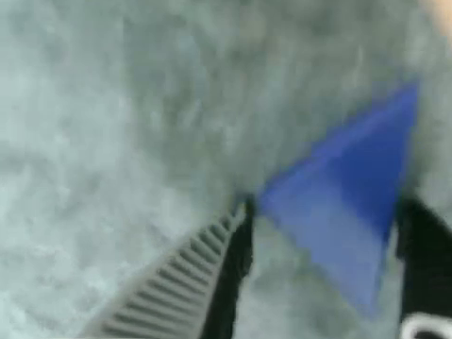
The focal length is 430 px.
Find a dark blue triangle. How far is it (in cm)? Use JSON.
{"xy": [332, 202], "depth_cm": 10.7}
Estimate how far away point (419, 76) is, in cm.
9.5
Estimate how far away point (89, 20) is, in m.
0.090
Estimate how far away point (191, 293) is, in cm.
8.5
